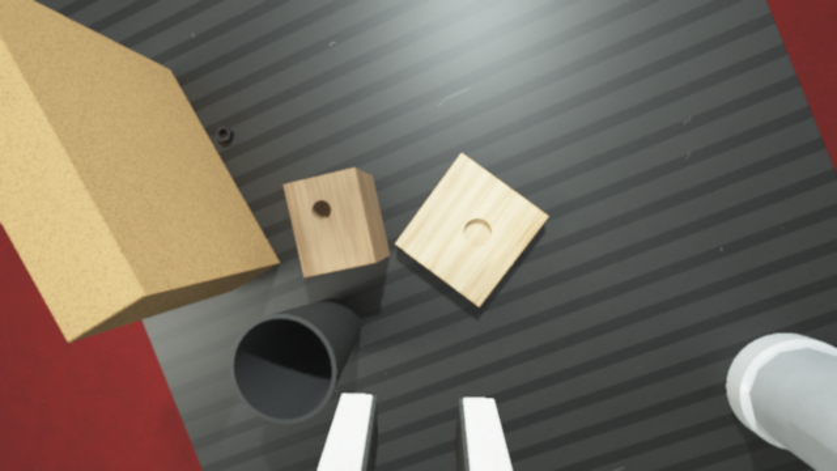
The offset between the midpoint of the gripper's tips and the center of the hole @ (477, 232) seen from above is 2.1 inches.
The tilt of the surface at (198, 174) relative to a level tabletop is 90°.
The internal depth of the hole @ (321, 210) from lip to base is 0.6 inches.
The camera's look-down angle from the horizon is 83°.
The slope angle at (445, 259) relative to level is 0°.
